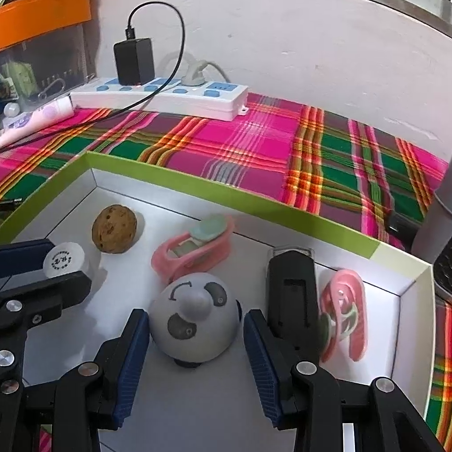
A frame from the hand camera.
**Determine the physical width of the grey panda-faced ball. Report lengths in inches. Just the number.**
1.6

